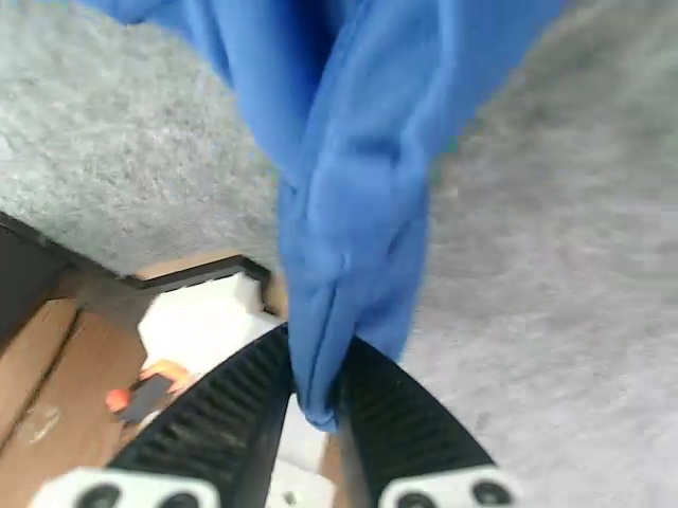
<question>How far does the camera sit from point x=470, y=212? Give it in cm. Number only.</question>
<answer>15.6</answer>
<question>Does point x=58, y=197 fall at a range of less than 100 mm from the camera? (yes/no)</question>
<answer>No.</answer>
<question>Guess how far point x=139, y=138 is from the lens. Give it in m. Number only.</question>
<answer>0.159</answer>
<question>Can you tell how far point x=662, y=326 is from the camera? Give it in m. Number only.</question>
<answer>0.178</answer>
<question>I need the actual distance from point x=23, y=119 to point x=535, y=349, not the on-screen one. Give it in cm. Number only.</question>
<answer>21.0</answer>
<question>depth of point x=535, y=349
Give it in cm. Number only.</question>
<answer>20.1</answer>
